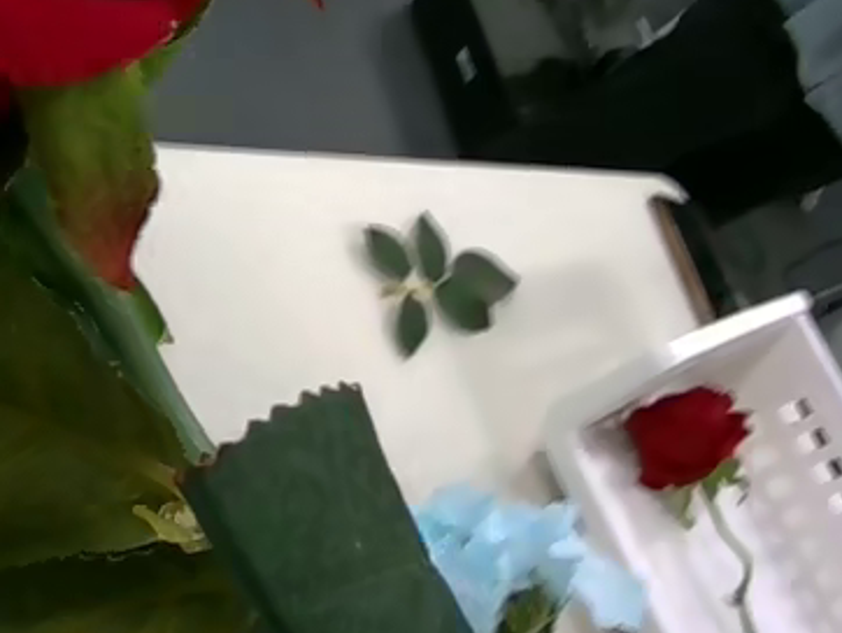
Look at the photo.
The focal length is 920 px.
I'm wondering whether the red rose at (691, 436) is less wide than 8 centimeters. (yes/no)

yes

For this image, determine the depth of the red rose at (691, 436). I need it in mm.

623 millimeters

